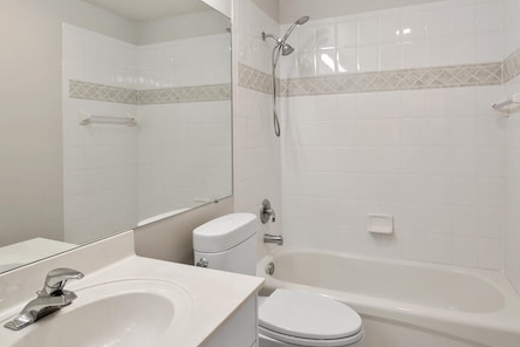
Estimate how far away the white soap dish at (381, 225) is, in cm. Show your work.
Opposite edges: (367, 224), (393, 224)
Physical size ≈ 18.5 cm
Apparent size = 393 - 367 = 26 px
Focal length ≈ 320 px
Distance from the camera = focal length × physical size / apparent size = 320 × 18.5 / 26 = 227.7 cm
